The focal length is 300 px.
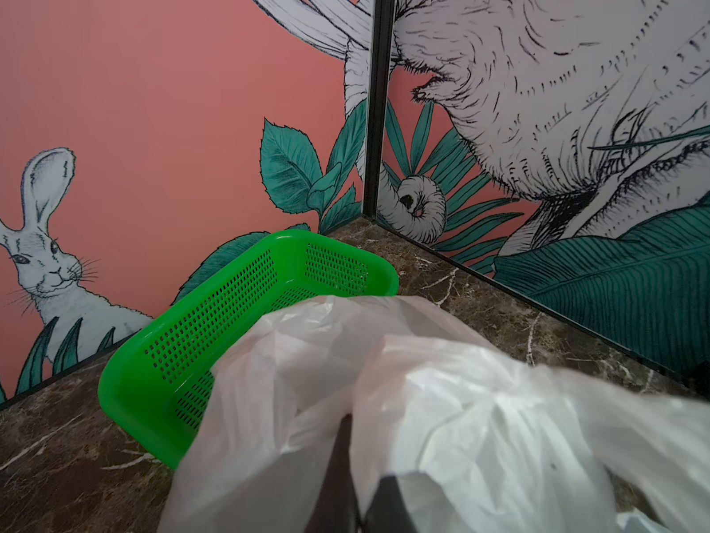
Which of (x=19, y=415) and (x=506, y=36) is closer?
(x=19, y=415)

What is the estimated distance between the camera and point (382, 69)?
2.206ft

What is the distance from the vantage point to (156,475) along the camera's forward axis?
357 mm

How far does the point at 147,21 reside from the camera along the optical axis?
1.241ft

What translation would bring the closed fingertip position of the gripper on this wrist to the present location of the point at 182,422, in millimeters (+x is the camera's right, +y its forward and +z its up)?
(-227, 302, -145)

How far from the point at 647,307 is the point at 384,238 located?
0.513m

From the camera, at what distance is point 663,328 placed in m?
0.522

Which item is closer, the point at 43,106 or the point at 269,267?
the point at 43,106

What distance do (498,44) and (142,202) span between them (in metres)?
0.646

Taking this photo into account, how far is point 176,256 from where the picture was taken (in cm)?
53.9

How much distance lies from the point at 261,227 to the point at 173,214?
178mm

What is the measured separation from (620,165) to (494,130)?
20.9 cm

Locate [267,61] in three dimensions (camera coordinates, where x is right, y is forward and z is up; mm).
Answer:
(-152, 509, 333)

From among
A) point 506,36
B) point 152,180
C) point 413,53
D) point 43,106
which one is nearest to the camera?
point 43,106

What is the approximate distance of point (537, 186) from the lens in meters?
0.566

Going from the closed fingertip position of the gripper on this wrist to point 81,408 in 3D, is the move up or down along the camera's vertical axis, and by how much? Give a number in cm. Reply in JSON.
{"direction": "down", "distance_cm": 13.4}

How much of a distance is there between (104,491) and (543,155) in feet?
2.571

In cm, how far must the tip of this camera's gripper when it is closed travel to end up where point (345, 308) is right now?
7.7

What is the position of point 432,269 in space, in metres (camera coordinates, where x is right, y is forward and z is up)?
(0.173, 0.666, -0.005)

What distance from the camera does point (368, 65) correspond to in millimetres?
667

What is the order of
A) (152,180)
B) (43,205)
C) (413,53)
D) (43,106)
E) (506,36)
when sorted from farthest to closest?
(413,53), (506,36), (152,180), (43,205), (43,106)

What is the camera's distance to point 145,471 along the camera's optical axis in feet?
1.182

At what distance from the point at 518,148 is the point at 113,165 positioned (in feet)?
2.200

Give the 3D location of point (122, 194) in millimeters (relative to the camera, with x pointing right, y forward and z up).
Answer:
(-345, 438, 100)

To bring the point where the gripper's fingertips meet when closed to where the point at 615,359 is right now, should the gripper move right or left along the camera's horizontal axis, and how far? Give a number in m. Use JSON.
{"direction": "right", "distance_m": 0.432}

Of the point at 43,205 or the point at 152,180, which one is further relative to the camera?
the point at 152,180

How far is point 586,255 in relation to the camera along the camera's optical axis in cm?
55.5
